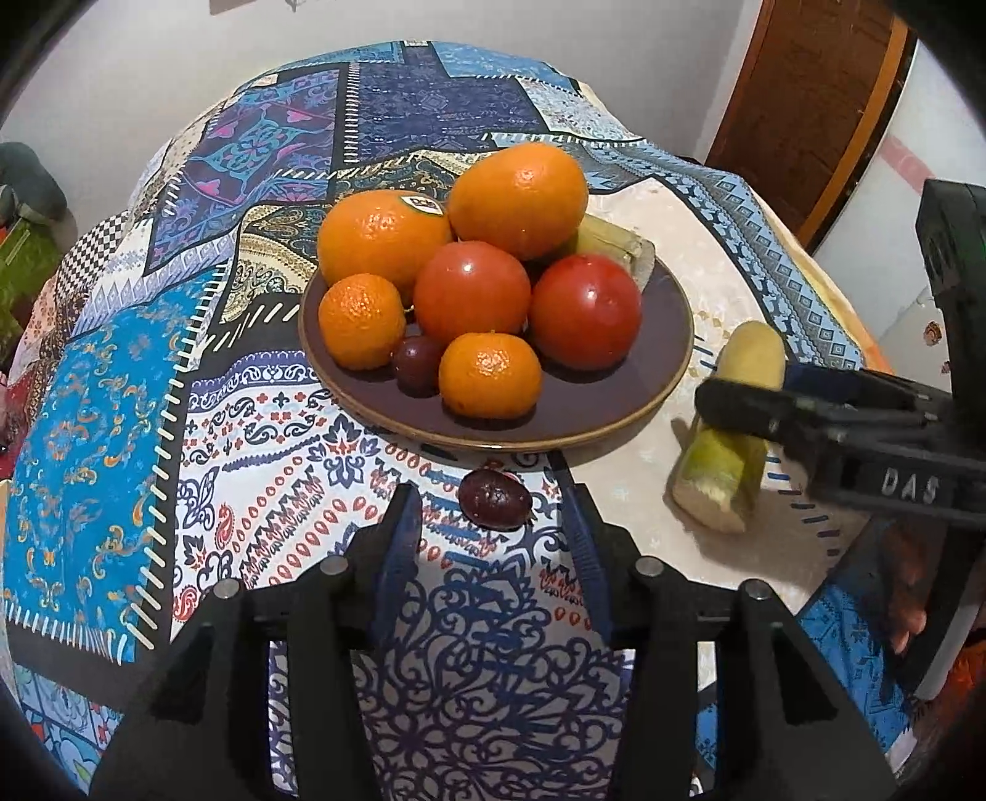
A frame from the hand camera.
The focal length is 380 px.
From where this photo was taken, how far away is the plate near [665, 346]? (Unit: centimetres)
15.8 centimetres
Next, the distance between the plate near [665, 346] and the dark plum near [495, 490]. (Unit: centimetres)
10.1 centimetres
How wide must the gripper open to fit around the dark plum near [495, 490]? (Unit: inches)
1.0 inches
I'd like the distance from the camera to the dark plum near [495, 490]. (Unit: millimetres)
117 millimetres
